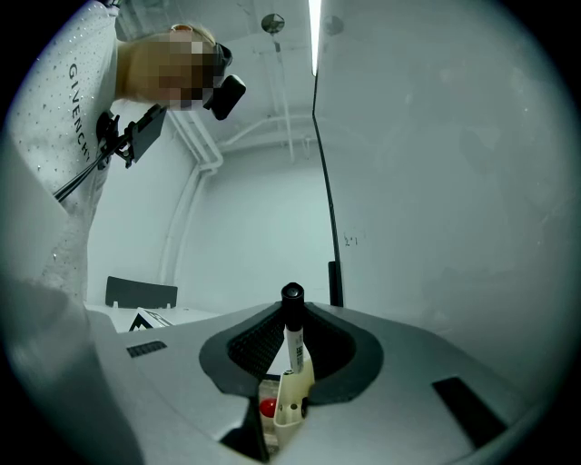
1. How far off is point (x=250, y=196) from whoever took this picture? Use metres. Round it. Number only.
1.9
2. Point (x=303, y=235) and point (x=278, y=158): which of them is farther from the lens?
point (x=278, y=158)
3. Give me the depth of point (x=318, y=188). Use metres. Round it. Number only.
1.9
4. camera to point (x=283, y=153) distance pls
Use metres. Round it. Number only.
2.2
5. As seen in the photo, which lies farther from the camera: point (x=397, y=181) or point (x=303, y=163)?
point (x=303, y=163)
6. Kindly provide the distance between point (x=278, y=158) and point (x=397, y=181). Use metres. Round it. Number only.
2.4
